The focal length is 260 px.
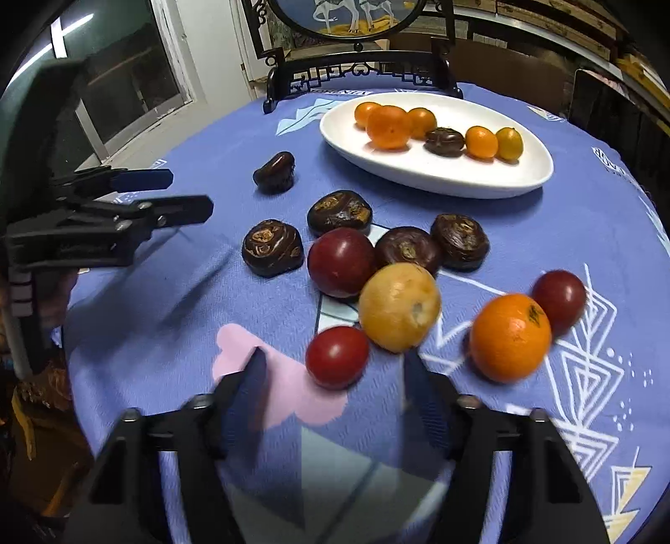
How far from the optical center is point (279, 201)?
0.22 m

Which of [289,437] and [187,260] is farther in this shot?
[187,260]

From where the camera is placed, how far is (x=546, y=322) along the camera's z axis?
0.09 metres

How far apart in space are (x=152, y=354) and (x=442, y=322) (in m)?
0.19

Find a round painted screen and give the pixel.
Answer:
(356, 16)

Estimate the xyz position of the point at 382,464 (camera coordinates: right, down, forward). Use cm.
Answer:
(2.1, 8.3, 9.7)

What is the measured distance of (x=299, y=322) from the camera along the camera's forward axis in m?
0.15

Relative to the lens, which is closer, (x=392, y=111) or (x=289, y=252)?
(x=289, y=252)

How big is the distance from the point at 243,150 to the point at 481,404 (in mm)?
369

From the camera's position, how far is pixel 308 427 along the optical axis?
0.11 meters

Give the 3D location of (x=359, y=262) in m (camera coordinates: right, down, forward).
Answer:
(0.011, -0.011, 0.131)

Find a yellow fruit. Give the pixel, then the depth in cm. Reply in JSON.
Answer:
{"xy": [399, 306], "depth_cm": 11.0}

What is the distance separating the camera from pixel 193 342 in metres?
0.15

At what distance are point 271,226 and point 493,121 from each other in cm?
31.8

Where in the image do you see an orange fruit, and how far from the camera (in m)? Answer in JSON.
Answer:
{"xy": [510, 337], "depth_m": 0.093}

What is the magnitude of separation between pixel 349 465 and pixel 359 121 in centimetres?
31.5

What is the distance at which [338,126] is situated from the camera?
0.25 meters

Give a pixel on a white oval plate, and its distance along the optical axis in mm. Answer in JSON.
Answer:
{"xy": [532, 171], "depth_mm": 183}

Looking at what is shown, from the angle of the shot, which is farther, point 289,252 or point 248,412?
point 289,252

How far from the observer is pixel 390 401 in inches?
4.52

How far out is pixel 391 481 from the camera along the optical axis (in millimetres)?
91
